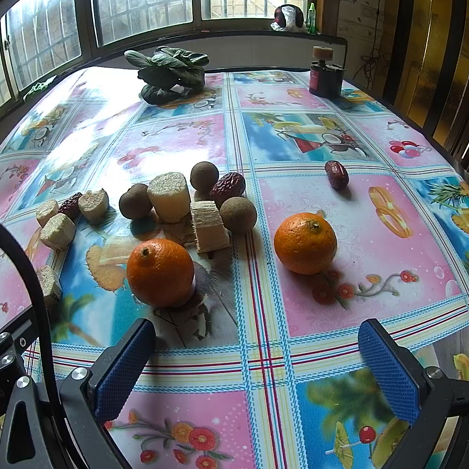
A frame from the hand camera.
Horizontally speaking, is the dark jar between the wrinkled red date at 228,185 and the right edge of the image?

yes

Would pushing the wrinkled red date at 228,185 toward the lone date at 337,175 send it rightward in this image?

yes

A person stands in front of the camera, facing it. Which of their hands, right or left, is nearer to the dark jar?

left

Starting a slow downward pan at the top of the picture, which would a viewer see before the other: the dark jar or the wrinkled red date at 228,185?

the dark jar

Approaching the pale cylinder at 170,196 to sweep it apart from the lone date at 337,175: come at it from the right or left, in camera terms?

right

